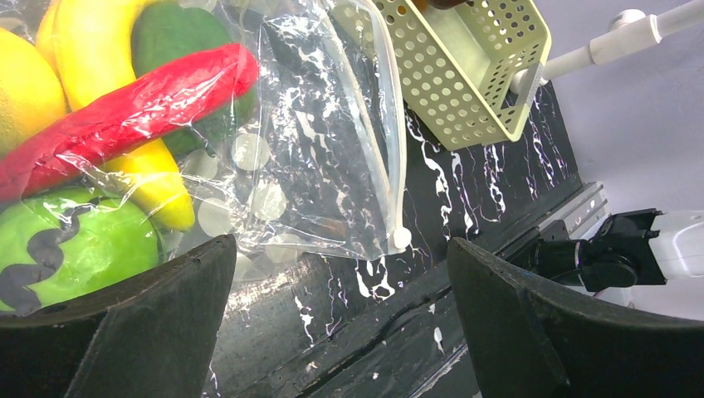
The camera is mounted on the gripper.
Question: Which is closer to the fingertips of the gripper in this image, the pale green basket at (465, 46) or the red chili?
Answer: the red chili

Question: To be at the pale green basket at (465, 46), must the yellow banana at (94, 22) go farther from the camera or closer to it?
Answer: farther

Question: Seen in this image, does the gripper lie left or right of the yellow banana?
Answer: right

Question: On screen, is the red chili positioned down or up compared with the yellow banana?
Answer: down

